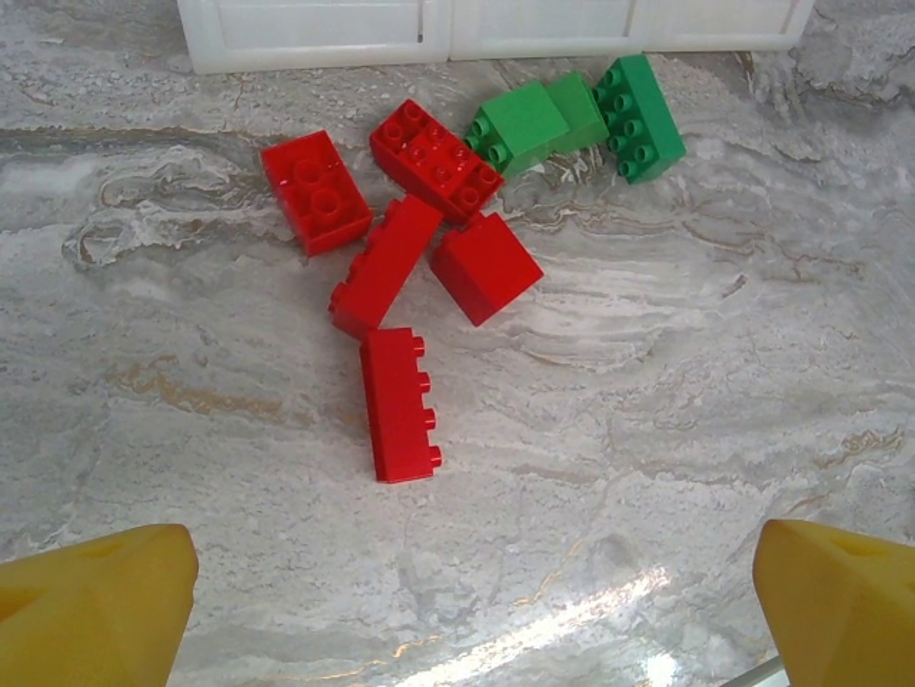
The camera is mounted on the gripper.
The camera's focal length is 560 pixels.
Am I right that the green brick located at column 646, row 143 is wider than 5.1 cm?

No.

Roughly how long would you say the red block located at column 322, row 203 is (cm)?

5.1

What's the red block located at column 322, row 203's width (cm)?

3.3

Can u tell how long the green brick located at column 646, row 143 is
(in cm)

6.7

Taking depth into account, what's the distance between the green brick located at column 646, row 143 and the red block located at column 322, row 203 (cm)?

17.9

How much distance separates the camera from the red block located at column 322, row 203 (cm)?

25.2

